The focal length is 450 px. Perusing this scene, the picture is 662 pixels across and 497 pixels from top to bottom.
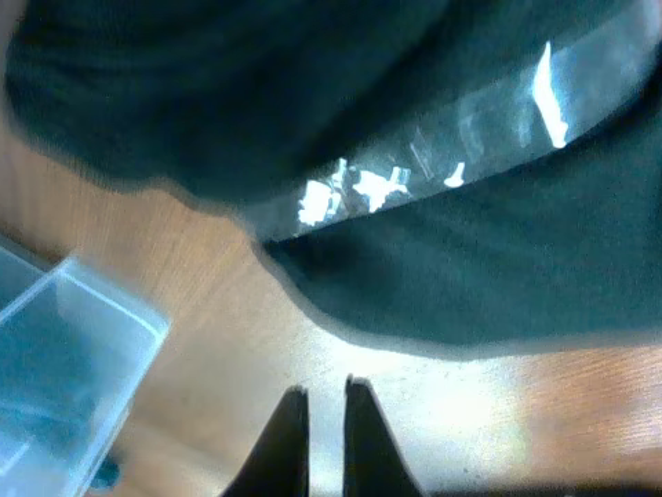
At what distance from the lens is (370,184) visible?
0.134 metres

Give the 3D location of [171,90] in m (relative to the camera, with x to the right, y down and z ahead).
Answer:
(-0.049, -0.049, 0.136)

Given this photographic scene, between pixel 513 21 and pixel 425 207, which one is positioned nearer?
pixel 513 21

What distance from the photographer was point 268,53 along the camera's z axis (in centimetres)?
11.6

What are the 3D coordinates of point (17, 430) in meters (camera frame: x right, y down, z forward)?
(-0.150, 0.087, 0.205)

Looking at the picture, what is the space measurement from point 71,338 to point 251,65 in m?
0.195

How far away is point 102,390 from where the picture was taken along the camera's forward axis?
0.767 feet

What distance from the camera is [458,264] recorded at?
14.5 centimetres

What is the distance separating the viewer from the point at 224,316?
23.7 cm

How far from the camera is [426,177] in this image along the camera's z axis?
12.5 centimetres

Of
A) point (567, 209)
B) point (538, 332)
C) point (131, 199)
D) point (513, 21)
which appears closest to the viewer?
point (513, 21)

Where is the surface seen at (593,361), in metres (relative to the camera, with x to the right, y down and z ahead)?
(0.091, 0.039, 0.159)

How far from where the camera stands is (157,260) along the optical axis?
0.721 ft

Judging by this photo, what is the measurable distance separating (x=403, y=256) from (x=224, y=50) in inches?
3.29

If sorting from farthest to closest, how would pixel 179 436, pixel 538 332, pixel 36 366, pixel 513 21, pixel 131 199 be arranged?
pixel 179 436, pixel 36 366, pixel 131 199, pixel 538 332, pixel 513 21

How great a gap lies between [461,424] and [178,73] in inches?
7.97

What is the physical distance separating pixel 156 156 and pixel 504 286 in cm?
12.7

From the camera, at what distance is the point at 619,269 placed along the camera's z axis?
12.2cm

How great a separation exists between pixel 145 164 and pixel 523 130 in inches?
5.04

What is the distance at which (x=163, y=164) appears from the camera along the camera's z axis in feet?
0.524

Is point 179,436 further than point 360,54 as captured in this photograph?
Yes

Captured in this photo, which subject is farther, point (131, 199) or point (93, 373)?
point (93, 373)

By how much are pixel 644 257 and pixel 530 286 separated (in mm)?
31
